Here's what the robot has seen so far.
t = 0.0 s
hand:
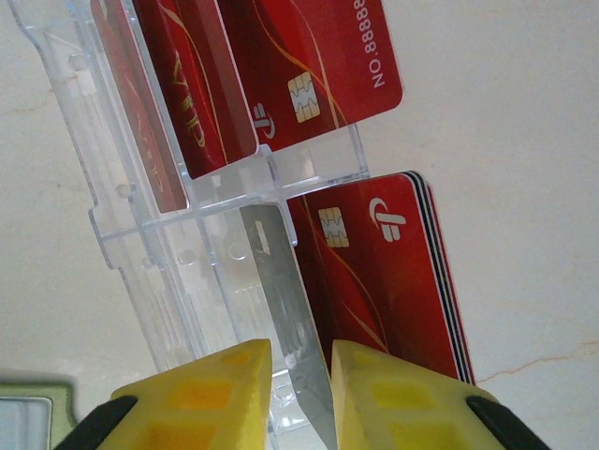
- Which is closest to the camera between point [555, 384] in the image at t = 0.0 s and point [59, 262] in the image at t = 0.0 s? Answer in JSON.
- {"answer": "point [59, 262] in the image at t = 0.0 s"}
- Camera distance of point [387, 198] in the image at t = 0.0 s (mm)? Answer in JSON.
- {"answer_mm": 76}
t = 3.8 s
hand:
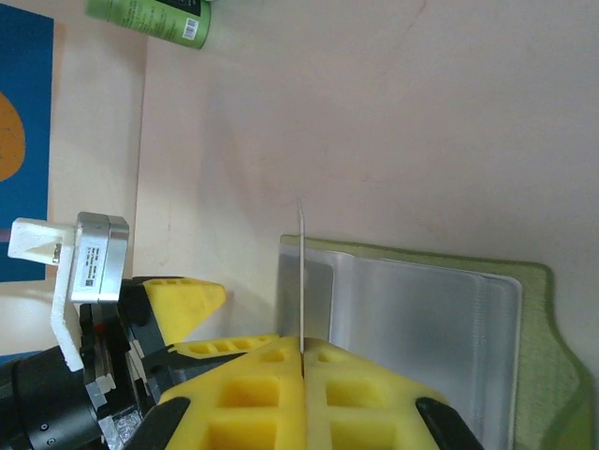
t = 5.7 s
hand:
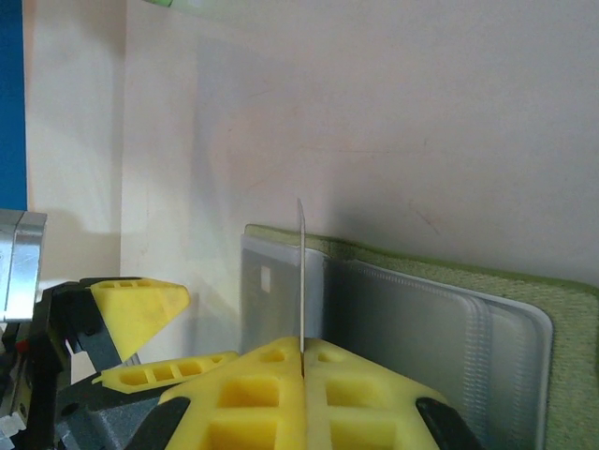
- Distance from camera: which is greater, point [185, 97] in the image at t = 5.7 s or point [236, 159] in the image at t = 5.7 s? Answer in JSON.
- {"answer": "point [185, 97] in the image at t = 5.7 s"}
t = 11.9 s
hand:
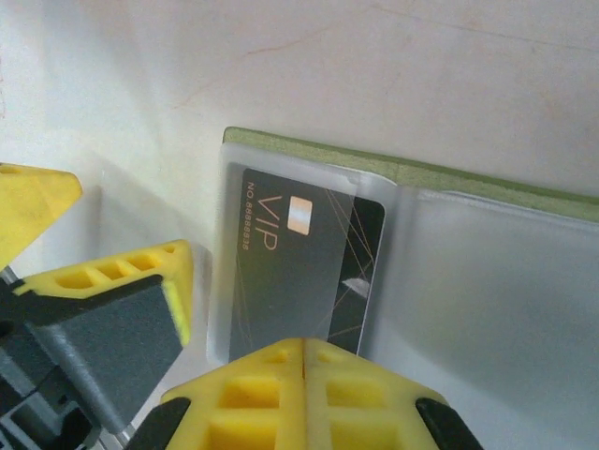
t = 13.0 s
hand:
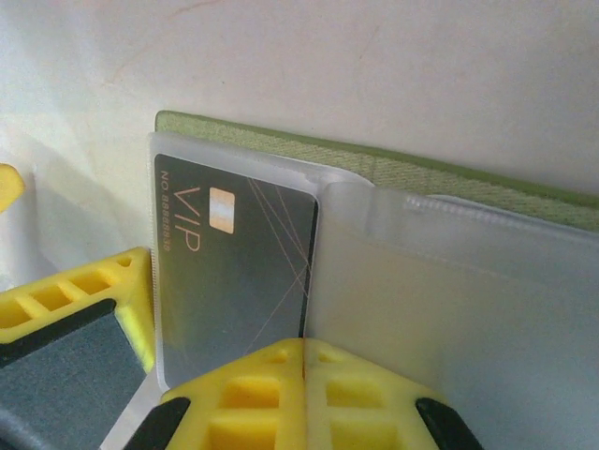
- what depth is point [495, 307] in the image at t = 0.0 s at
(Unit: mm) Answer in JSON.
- {"answer_mm": 207}
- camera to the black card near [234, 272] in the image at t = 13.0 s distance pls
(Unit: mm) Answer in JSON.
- {"answer_mm": 106}
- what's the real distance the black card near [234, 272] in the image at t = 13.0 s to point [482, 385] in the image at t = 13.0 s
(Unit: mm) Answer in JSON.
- {"answer_mm": 67}
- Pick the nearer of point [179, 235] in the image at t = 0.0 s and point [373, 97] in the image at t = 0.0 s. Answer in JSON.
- {"answer": "point [373, 97] in the image at t = 0.0 s"}
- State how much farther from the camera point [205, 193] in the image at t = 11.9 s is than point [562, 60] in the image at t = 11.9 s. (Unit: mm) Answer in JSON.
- {"answer_mm": 80}
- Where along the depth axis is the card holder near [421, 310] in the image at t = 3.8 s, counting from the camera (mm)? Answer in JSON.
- {"answer_mm": 152}
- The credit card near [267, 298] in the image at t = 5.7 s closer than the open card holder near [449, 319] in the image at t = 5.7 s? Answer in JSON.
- {"answer": false}
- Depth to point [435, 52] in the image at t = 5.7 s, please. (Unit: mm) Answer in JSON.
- {"answer_mm": 100}
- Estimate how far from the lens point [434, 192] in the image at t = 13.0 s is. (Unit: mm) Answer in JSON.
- {"answer_mm": 74}
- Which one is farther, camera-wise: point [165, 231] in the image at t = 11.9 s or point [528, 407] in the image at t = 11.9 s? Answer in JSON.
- {"answer": "point [165, 231] in the image at t = 11.9 s"}
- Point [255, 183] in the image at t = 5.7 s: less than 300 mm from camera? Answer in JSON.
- {"answer": true}
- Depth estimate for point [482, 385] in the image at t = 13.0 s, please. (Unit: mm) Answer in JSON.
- {"answer_mm": 75}
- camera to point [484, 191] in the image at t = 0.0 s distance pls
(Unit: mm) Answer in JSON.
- {"answer_mm": 198}
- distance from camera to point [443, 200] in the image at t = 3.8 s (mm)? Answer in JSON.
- {"answer_mm": 148}
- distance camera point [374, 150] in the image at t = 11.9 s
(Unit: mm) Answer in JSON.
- {"answer_mm": 111}
